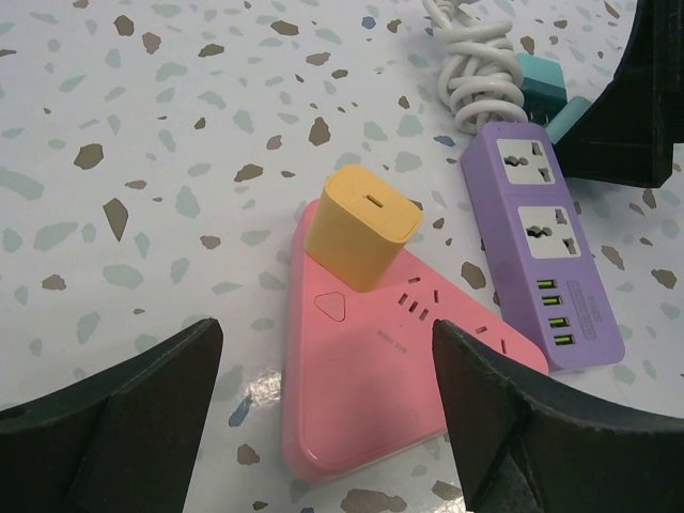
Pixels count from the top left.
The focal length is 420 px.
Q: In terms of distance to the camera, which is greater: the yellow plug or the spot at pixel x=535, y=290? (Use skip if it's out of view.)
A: The farther one is the spot at pixel x=535, y=290.
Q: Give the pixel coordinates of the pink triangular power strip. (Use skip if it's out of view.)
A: x=385, y=363
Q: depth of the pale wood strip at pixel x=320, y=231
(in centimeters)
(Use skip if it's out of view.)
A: skip
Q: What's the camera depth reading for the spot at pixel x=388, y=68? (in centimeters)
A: Its depth is about 32.1 centimetres.
